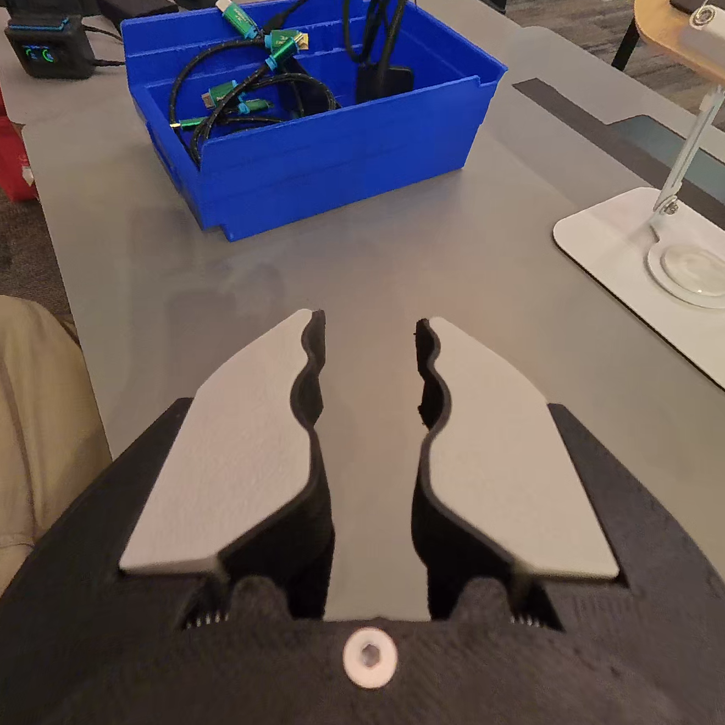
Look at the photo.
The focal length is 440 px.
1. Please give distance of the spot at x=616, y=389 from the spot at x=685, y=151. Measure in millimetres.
Approximately 214 mm.
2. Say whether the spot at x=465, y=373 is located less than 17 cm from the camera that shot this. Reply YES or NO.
YES.
